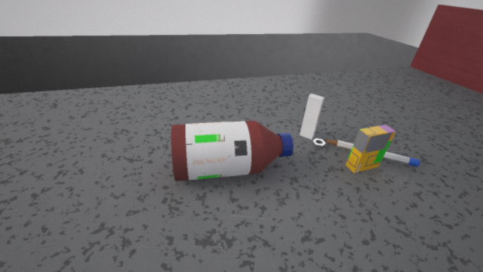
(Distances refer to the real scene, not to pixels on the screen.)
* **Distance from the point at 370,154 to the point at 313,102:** 10 cm
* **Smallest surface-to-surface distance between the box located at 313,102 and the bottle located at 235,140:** 7 cm
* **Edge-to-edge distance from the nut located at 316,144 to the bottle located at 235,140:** 6 cm
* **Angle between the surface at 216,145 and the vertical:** 46°
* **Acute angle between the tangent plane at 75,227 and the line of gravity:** 90°
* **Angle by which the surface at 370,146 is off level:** 90°
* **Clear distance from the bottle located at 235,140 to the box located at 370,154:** 8 cm
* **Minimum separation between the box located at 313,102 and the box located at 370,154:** 7 cm
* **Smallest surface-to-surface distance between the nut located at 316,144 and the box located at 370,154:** 4 cm
